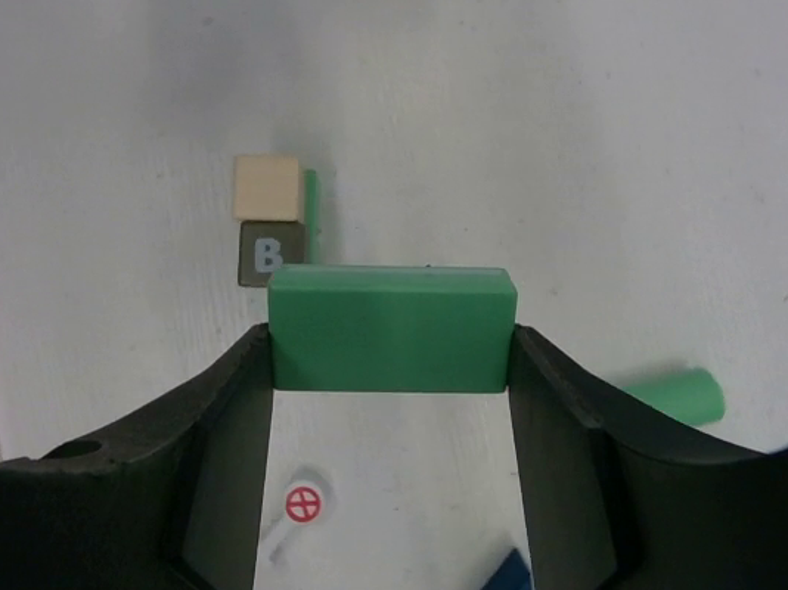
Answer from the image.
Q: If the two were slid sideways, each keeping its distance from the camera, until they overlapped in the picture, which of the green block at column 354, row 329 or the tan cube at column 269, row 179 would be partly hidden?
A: the tan cube
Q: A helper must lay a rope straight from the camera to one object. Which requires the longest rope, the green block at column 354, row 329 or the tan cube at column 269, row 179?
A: the tan cube
